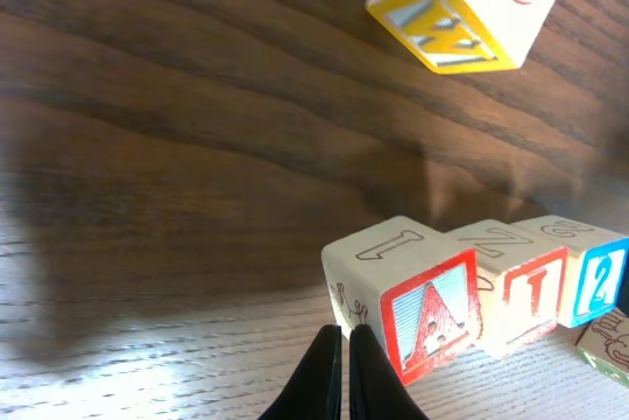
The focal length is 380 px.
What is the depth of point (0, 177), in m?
0.070
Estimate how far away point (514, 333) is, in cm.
11.1
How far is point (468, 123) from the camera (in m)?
0.123
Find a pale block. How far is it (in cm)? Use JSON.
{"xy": [520, 258], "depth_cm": 10.8}
